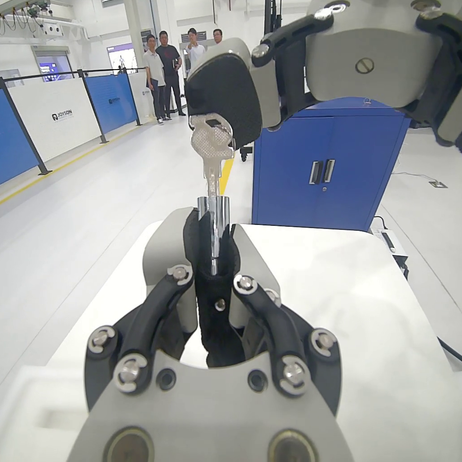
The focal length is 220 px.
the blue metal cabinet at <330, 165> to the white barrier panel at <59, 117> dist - 377.3 cm
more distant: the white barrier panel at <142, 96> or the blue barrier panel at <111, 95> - The white barrier panel
